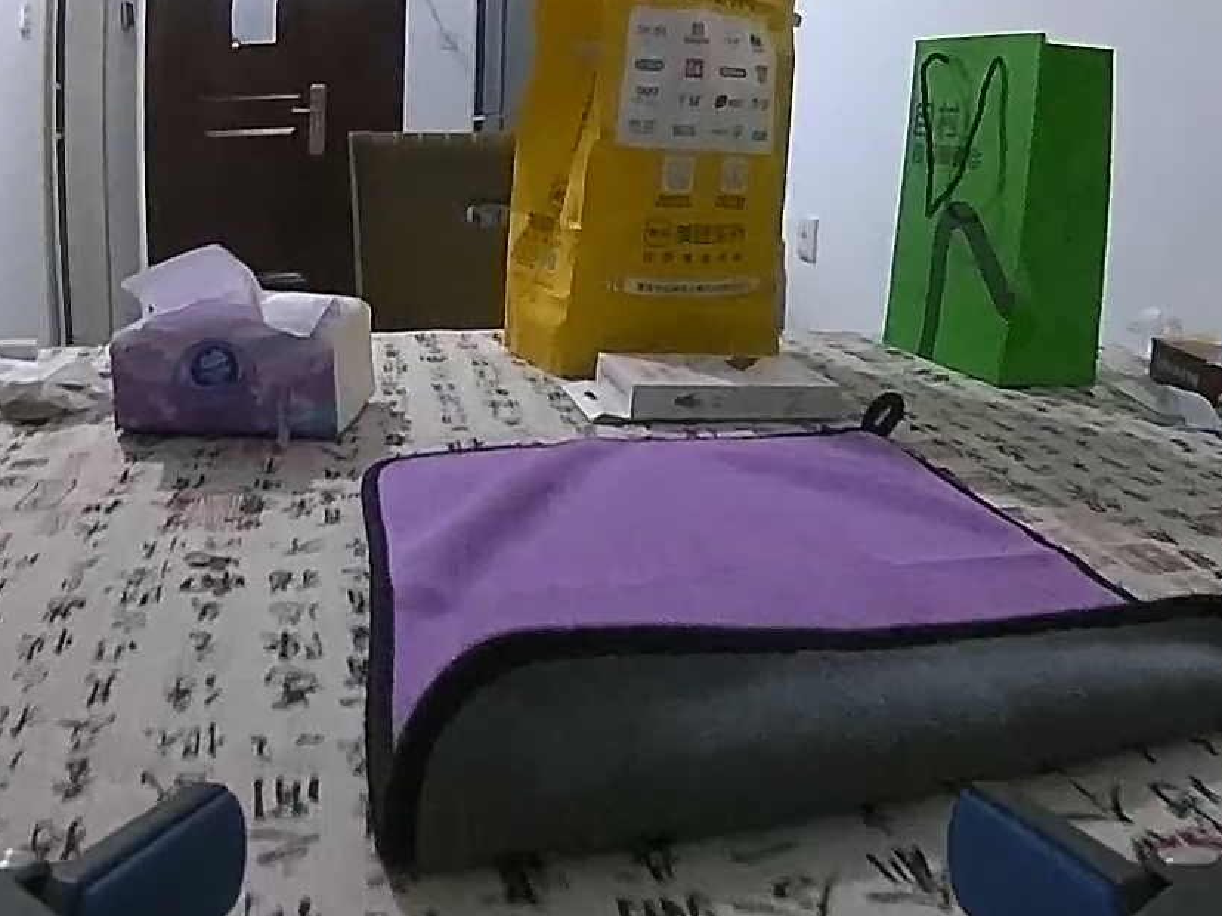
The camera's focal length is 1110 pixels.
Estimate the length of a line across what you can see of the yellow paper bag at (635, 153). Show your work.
Real span ≈ 18.7 cm
Edge pixels: (517, 146), (784, 162)
Span in the image = sqrt((784 - 517)^2 + (162 - 146)^2) = 267 px
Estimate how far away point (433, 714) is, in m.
0.243
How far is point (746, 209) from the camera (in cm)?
72.4
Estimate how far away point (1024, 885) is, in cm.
11.3
